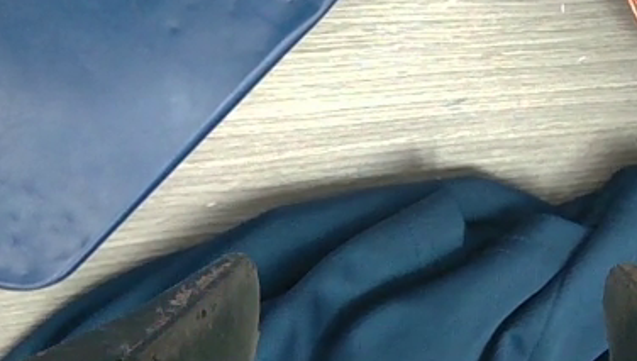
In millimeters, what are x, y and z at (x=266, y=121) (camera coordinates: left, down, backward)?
(18, -22, -282)

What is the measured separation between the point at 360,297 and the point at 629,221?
0.12 m

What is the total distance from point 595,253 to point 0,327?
0.24m

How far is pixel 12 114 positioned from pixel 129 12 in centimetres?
5.1

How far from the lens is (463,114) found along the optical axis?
294 millimetres

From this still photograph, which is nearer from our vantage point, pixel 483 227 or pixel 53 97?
pixel 53 97

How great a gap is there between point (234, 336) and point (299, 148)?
0.524 feet

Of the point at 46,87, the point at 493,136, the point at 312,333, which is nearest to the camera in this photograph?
the point at 46,87

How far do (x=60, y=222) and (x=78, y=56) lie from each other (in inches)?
2.42

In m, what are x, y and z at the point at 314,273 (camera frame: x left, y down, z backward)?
(0.001, 0.035, -0.275)

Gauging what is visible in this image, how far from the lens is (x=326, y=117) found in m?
0.28

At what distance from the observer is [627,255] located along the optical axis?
30.5cm

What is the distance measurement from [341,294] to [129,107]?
0.332ft

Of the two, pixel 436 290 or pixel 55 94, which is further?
pixel 436 290

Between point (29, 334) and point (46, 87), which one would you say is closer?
point (46, 87)

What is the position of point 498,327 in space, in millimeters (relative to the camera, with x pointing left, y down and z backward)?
(-80, 65, -316)

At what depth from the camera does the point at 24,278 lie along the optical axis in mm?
284

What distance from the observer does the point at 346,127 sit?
28.8 centimetres

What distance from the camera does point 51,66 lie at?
0.826 ft

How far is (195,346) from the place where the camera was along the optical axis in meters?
0.12

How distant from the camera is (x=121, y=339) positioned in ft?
0.34

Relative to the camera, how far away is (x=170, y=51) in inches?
10.03

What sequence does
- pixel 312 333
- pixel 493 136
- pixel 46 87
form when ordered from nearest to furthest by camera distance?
pixel 46 87 → pixel 312 333 → pixel 493 136
